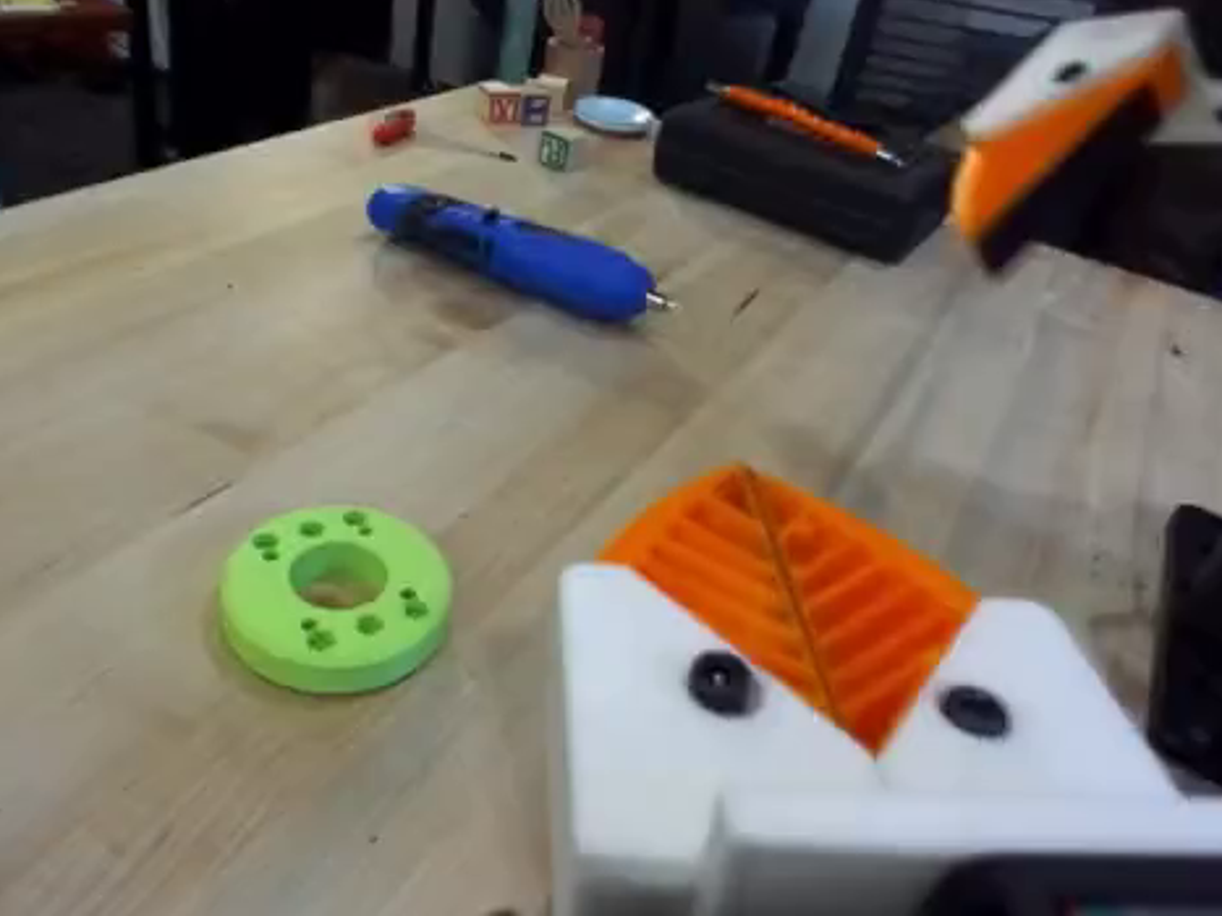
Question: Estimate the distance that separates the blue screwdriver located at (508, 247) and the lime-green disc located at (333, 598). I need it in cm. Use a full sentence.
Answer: The lime-green disc located at (333, 598) lies at a distance from the blue screwdriver located at (508, 247) of about 30.8 cm.

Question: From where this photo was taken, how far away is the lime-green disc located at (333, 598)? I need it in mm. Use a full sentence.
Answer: In camera coordinates, the lime-green disc located at (333, 598) has a depth of 384 mm.

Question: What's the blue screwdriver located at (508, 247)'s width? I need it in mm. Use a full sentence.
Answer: For the blue screwdriver located at (508, 247), the width is 46 mm.

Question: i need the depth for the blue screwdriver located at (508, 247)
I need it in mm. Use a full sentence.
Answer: The distance from the camera to the blue screwdriver located at (508, 247) is 615 mm.

